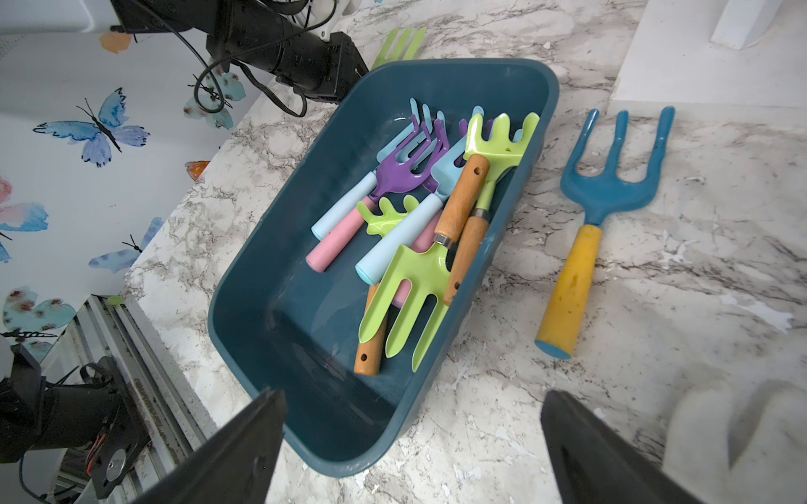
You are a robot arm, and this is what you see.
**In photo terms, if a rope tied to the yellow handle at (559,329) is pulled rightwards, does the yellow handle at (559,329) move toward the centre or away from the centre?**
away from the centre

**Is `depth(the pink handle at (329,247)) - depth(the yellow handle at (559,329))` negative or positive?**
positive

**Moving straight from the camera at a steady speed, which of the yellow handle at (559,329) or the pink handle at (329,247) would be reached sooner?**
the yellow handle

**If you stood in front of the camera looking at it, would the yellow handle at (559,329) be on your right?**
no

